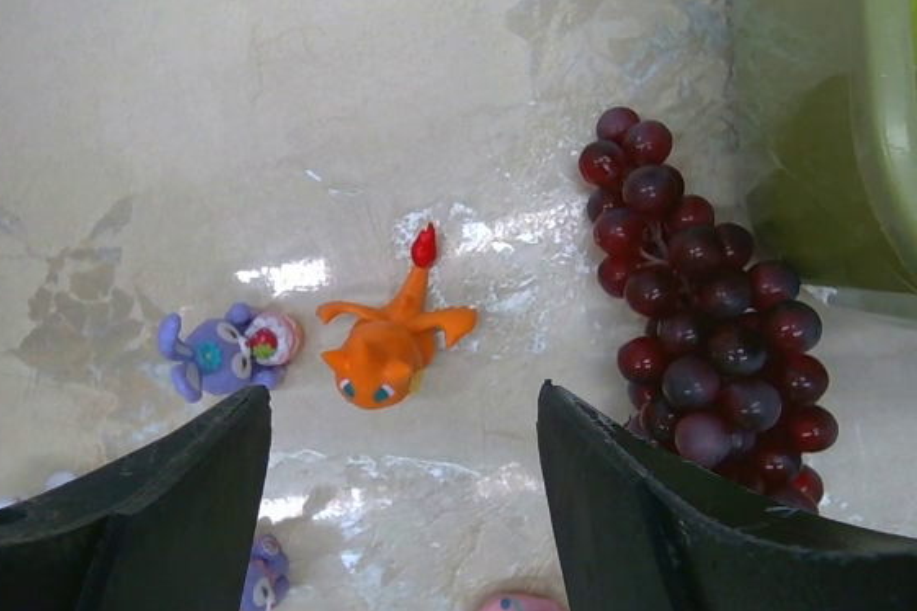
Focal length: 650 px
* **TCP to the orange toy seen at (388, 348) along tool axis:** 8.3 centimetres
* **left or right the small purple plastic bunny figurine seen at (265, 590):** left
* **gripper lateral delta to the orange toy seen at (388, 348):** 0.7 centimetres to the left
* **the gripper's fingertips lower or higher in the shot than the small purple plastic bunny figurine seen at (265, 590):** higher
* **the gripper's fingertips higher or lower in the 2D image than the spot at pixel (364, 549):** higher
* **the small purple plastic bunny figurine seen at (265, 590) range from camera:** 31.0 centimetres
